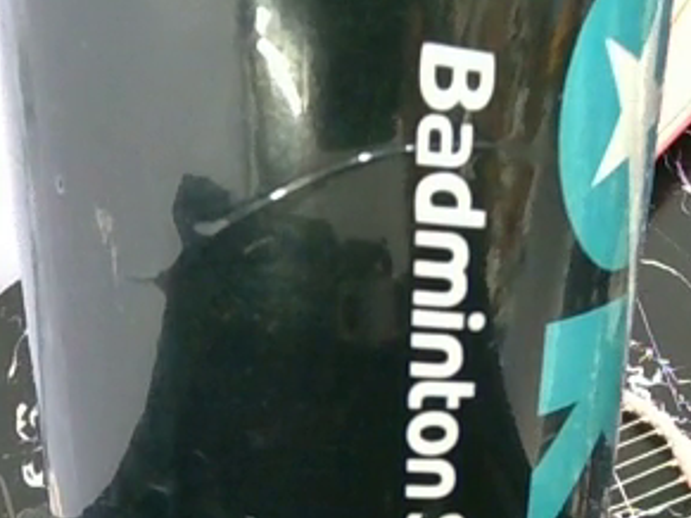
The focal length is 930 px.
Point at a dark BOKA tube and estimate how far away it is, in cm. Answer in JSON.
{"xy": [338, 51], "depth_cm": 6.8}
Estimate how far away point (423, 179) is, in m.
0.072
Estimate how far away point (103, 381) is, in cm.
8.4
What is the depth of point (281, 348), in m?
0.076
